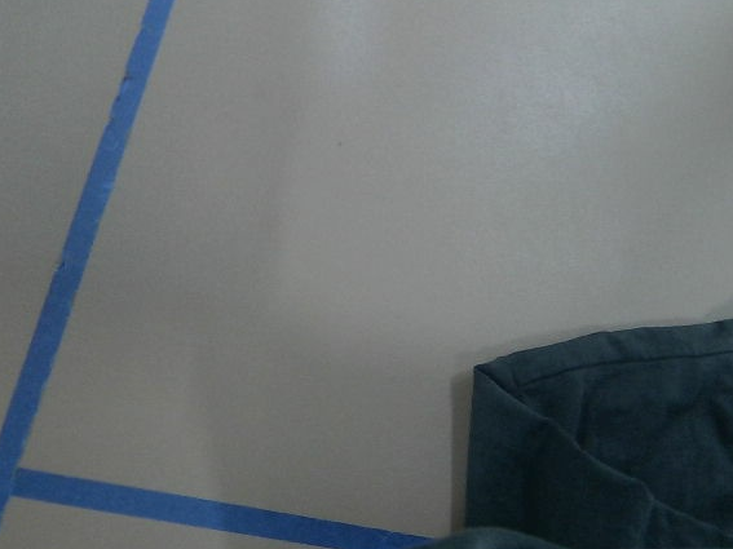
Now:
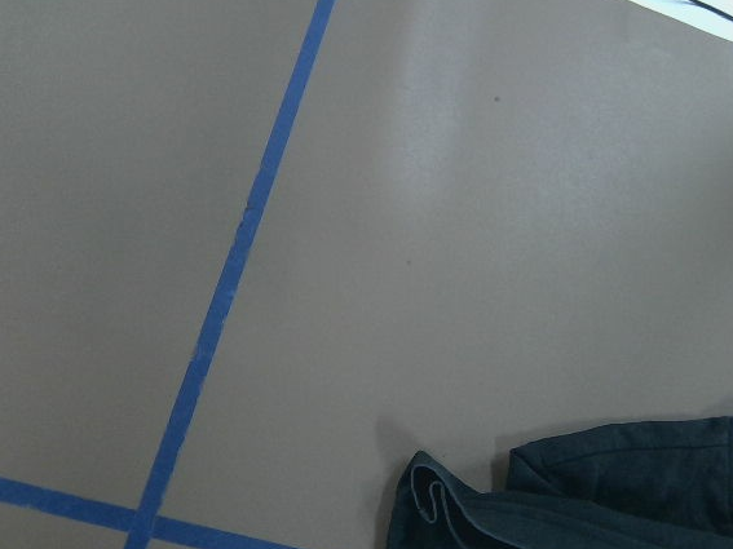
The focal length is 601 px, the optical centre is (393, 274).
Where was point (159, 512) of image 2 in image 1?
[21, 463]
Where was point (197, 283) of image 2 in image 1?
[60, 174]
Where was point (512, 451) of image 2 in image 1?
[477, 368]
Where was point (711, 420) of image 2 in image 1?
[717, 323]
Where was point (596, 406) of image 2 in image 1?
[579, 311]
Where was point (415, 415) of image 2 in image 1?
[353, 330]
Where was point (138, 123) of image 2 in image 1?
out of view
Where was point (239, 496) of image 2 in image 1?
[127, 439]
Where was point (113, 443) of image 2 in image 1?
out of view
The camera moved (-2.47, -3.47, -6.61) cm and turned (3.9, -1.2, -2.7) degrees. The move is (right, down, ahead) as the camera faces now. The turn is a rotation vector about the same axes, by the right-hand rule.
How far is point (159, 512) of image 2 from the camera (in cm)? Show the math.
Same point in image 1: (21, 463)
Lens distortion: small
Corrected for the turn = (21, 463) rotated by (-3.9, 1.2, 2.7) degrees = (20, 488)
Parallax in x = 20 - 159 = -139 px
Pixels from centre = 20 - 393 = -373 px
Depth = (focal length * move right - pixels from centre * move ahead) / parallax = (601 * (-2.47) - (-373) * (-6.61)) / (-139) = (-1484.47 - 2465.53) / (-139) = -3950 / (-139) = 28.4 cm
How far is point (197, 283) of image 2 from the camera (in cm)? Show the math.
Same point in image 1: (60, 174)
Lens distortion: small
Corrected for the turn = (60, 174) rotated by (-3.9, 1.2, 2.7) degrees = (83, 202)
Parallax in x = 83 - 197 = -114 px
Pixels from centre = 83 - 393 = -310 px
Depth = (focal length * move right - pixels from centre * move ahead) / parallax = (601 * (-2.47) - (-310) * (-6.61)) / (-114) = (-1484.47 - 2049.1) / (-114) = -3533.57 / (-114) = 31.0 cm
